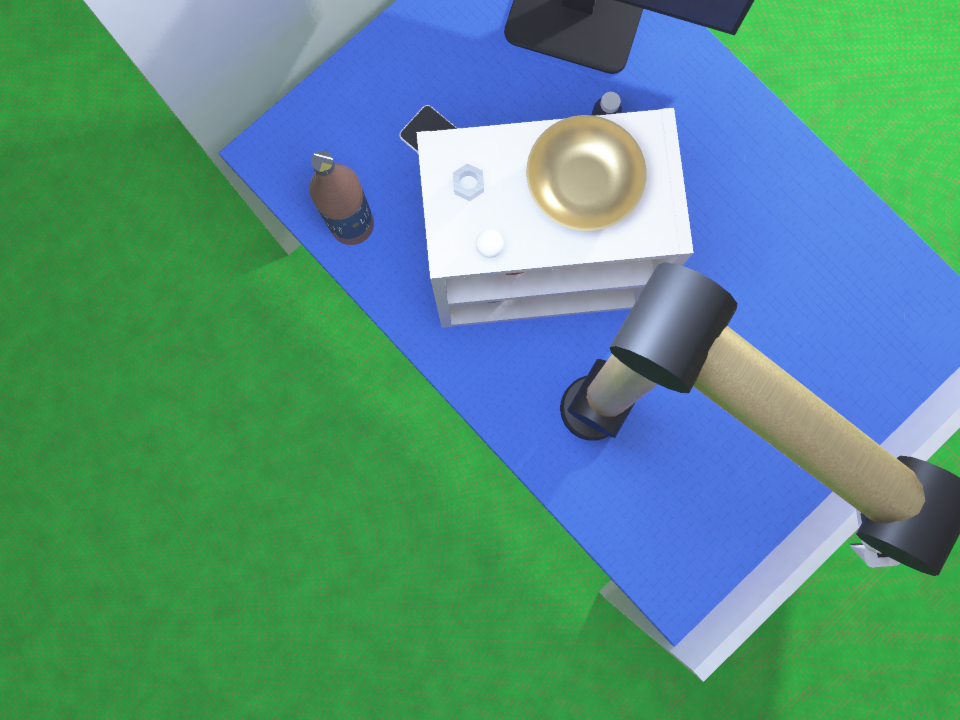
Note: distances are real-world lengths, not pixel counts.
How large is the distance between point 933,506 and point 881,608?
5.524 feet

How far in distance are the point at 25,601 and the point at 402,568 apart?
0.955m

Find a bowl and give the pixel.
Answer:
[586, 173]

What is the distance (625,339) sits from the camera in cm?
80.4

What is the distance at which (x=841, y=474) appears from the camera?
855 mm

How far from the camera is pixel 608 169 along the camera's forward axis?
1214 mm

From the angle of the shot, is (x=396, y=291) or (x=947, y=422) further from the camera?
(x=396, y=291)

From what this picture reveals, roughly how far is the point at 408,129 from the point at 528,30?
0.893 ft

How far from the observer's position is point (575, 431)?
1.501m

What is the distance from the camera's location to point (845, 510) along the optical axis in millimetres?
1391

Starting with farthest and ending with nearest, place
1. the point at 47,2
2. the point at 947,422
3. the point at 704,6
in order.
1. the point at 47,2
2. the point at 704,6
3. the point at 947,422

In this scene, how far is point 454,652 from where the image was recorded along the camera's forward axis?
2.353 meters

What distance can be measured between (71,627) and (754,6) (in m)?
2.445

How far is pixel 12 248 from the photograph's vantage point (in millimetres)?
2497

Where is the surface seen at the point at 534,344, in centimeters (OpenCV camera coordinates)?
(9.0, -2.6, 155.4)

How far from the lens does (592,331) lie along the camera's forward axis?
155.8 centimetres

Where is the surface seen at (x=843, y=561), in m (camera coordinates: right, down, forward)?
(0.924, 0.512, 2.385)

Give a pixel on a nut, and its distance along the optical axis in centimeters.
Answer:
[464,173], 120.4 centimeters

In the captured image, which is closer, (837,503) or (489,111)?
(837,503)
